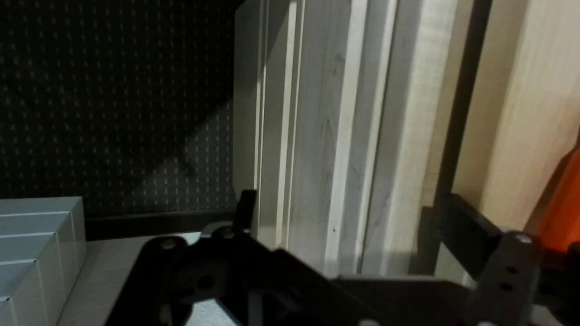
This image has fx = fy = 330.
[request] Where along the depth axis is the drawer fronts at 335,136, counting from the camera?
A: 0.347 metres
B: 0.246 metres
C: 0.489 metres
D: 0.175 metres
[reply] B
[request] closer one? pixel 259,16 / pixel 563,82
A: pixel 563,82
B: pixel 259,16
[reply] A
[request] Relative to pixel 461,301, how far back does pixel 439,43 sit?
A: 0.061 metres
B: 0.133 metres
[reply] A
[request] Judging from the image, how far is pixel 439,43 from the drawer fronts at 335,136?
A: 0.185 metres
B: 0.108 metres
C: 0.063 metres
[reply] B
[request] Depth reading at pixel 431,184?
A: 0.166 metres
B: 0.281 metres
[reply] A
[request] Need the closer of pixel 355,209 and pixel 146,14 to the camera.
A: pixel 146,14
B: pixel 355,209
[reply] B
